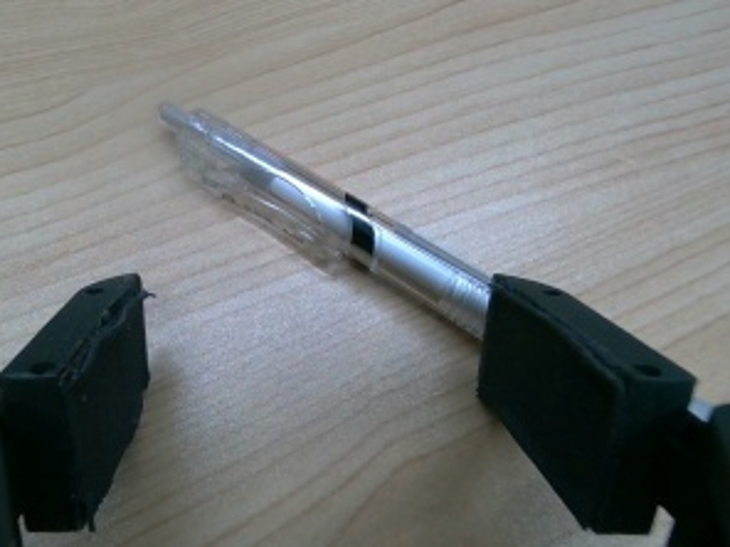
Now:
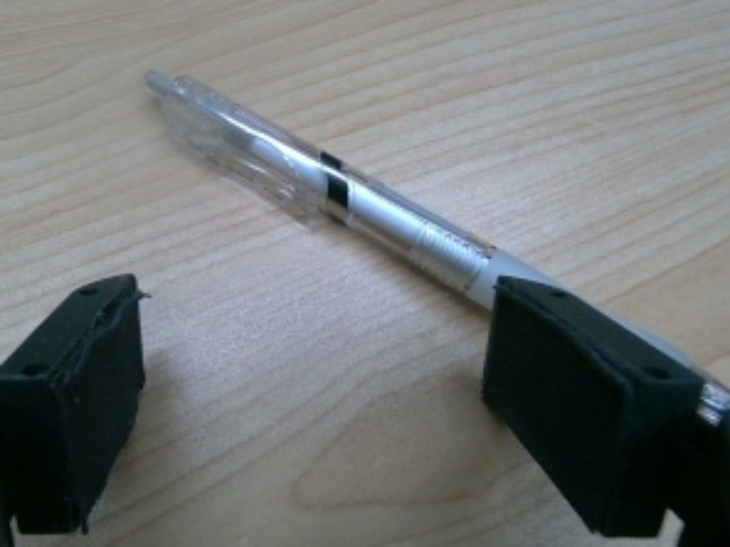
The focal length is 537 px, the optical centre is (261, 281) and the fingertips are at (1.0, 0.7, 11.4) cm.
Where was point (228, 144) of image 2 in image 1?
[245, 181]
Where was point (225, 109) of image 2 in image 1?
[244, 146]
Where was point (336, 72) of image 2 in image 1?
[356, 103]
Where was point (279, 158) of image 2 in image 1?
[299, 198]
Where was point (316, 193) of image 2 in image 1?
[339, 236]
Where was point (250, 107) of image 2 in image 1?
[267, 141]
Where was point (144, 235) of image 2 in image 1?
[157, 280]
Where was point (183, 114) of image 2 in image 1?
[199, 149]
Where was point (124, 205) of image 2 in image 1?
[136, 247]
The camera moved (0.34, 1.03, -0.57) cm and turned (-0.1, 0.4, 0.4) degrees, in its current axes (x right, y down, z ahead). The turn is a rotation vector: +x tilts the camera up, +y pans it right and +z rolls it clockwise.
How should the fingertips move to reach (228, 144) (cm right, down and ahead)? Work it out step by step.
Match in image 1: (245, 181)
Lens distortion: small
With the camera's turn undone = (245, 181) rotated by (0.1, -0.4, -0.4) degrees = (241, 180)
Shift in y = 180 - 144 = 36 px
Pixels from centre = 180 - 281 = -101 px
Depth = (focal length · move down - pixels from centre · move ahead) / shift = (537 · 1.03 - (-101) · (-0.57)) / 36 = (553.11 - 57.57) / 36 = 495.54 / 36 = 13.8 cm
Right of the camera = (x - centre x) · depth / focal length = (228 - 261) · 13.8 / 537 = -0.8 cm
Down from the camera = (y - centre y) · depth / focal length = (144 - 281) · 13.8 / 537 = -3.5 cm
Offset = (right, down, depth) - fingertips = (-0.8, -3.5, 13.8) - (1.0, 0.7, 11.4) = (-1.8, -4.2, 2.4) cm
If I closed now, would that point be between the fingertips? no
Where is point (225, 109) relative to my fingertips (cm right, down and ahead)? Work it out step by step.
Match in image 1: (244, 146)
Lens distortion: small
With the camera's turn undone = (244, 146) rotated by (0.1, -0.4, -0.4) degrees = (239, 145)
Shift in y = 145 - 109 = 36 px
Pixels from centre = 145 - 281 = -136 px
Depth = (focal length · move down - pixels from centre · move ahead) / shift = (537 · 1.03 - (-136) · (-0.57)) / 36 = (553.11 - 77.52) / 36 = 475.59 / 36 = 13.2 cm
Right of the camera = (x - centre x) · depth / focal length = (225 - 261) · 13.2 / 537 = -0.9 cm
Down from the camera = (y - centre y) · depth / focal length = (109 - 281) · 13.2 / 537 = -4.2 cm
Offset = (right, down, depth) - fingertips = (-0.9, -4.2, 13.2) - (1.0, 0.7, 11.4) = (-1.9, -4.9, 1.8) cm
If I closed now, would that point be between the fingertips? no
